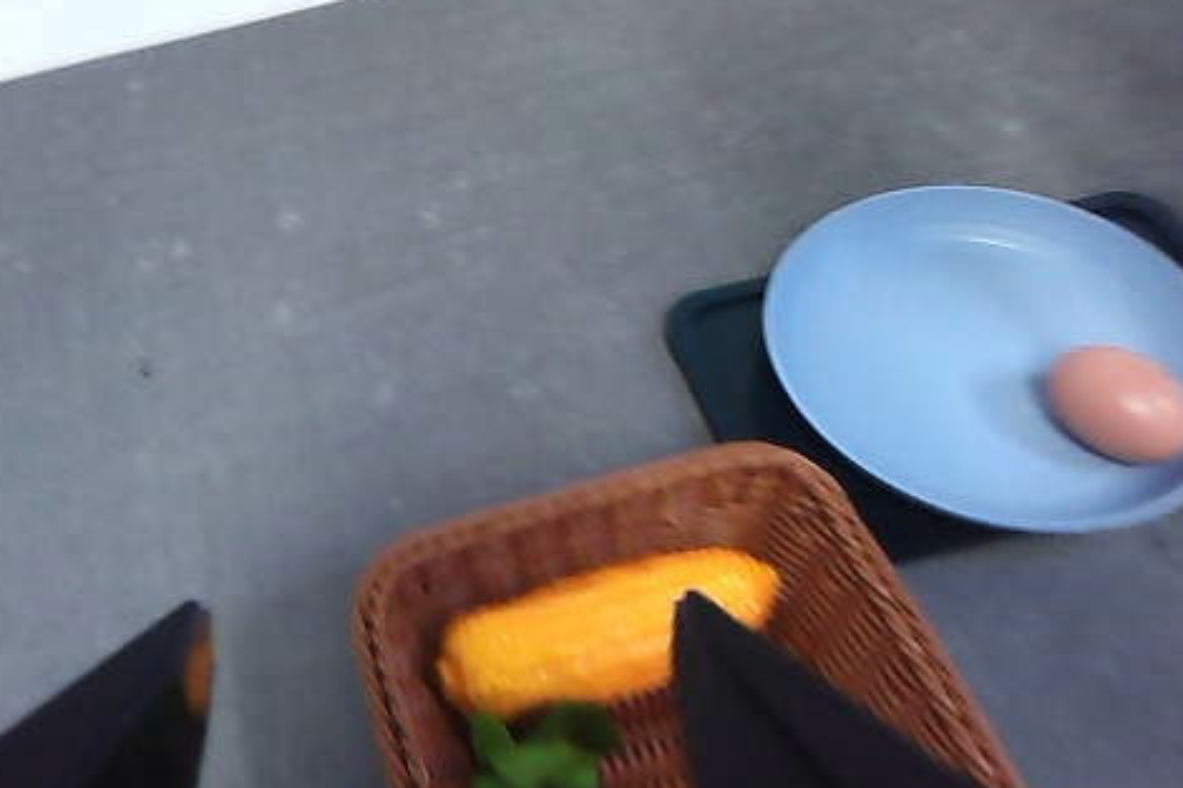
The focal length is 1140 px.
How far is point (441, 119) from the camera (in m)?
0.72
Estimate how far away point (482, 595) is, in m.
0.47
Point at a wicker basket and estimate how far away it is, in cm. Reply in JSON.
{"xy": [753, 497], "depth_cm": 46.8}
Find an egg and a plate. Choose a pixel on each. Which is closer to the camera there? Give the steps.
Egg: at (1116, 401), depth: about 50.8 cm
Plate: at (919, 313), depth: about 57.7 cm
Compare the depths: 50.8 < 57.7
Answer: egg
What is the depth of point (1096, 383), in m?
0.52
